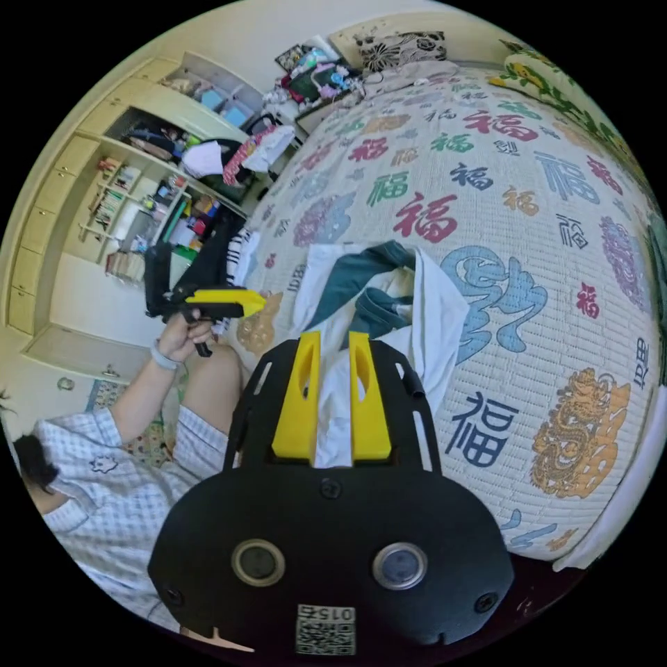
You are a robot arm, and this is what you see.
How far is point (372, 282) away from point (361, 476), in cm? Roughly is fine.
31cm.

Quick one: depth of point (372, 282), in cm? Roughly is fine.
32cm.

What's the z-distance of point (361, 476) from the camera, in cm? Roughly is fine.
5cm.

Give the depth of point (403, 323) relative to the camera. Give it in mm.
258mm.

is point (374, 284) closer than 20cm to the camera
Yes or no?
No.

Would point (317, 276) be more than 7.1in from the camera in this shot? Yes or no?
Yes.

